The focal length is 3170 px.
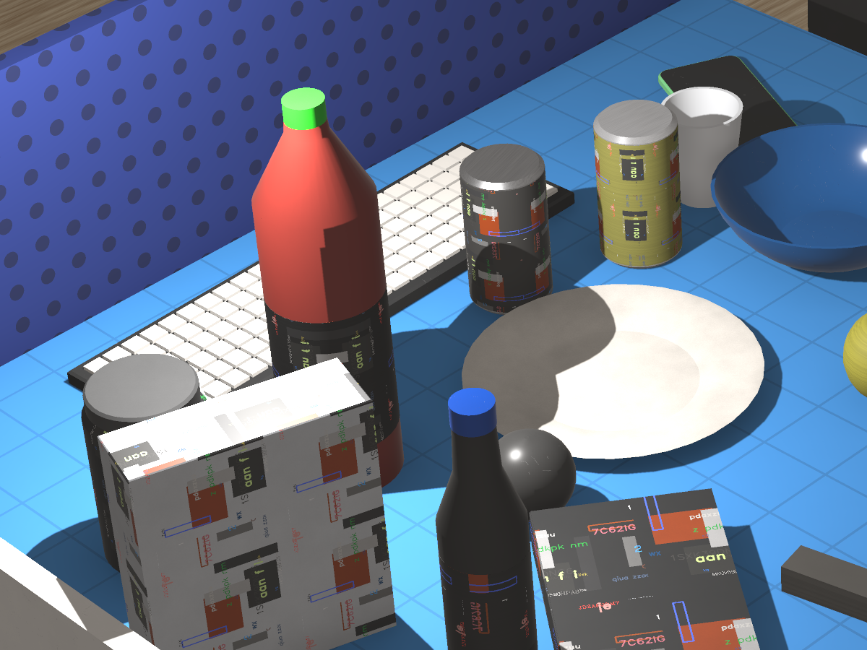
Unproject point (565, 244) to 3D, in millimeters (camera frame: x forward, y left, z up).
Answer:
(2566, -107, 65)

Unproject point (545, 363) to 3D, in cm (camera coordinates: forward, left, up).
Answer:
(242.2, -8.6, -3.0)

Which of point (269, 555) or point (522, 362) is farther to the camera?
point (522, 362)

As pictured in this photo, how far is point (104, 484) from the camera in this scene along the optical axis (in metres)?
2.203

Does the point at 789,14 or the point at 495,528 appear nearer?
the point at 495,528

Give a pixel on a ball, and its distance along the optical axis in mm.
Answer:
(538, 468), 2226 mm

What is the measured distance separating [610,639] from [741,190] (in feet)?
1.862

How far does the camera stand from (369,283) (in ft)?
7.289

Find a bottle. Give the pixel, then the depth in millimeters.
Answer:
[483,537], 2025 millimeters

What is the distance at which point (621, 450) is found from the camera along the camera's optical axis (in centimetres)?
230.8

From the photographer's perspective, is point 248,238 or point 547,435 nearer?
point 547,435

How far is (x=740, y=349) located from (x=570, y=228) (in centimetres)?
24.0

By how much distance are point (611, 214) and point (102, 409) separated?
0.516 meters

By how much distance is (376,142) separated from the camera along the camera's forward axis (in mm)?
2690

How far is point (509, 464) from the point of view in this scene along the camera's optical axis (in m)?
2.230

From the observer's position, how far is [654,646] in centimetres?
209.7

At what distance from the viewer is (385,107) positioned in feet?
8.795

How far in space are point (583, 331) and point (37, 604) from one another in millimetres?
572

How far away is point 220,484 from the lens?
6.744ft
